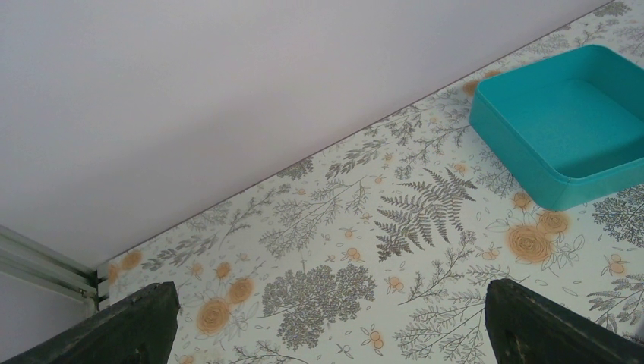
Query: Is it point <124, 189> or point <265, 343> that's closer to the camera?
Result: point <265, 343>
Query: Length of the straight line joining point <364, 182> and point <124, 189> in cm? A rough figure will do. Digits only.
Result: 31
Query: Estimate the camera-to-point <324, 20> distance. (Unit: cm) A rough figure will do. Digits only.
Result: 37
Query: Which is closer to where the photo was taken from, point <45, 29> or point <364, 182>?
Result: point <45, 29>
